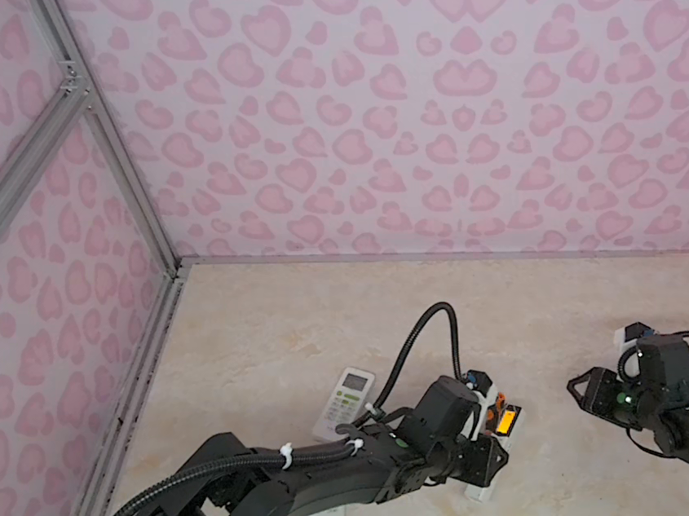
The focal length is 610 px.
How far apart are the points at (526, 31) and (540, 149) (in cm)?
21.4
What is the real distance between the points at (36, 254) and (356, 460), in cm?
59.9
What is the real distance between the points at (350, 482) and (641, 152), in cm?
80.8
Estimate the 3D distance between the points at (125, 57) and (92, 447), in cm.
62.3
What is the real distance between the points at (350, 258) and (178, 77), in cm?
45.1
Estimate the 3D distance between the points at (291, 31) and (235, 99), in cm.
15.1
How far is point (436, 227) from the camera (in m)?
1.21
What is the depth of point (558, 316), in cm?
114.0
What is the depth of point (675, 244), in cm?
126.2
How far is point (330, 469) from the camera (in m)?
0.57
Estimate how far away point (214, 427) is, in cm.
99.0
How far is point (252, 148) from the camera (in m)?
1.06
